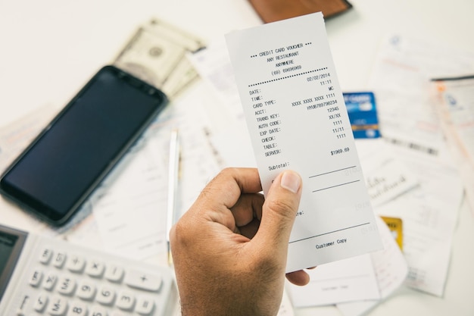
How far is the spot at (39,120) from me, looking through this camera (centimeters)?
54.9

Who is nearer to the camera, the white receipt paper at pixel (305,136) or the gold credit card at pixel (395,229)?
white receipt paper

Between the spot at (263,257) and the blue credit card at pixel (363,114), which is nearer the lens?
spot at (263,257)

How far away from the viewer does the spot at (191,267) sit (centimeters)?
40.2

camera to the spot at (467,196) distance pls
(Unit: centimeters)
50.3

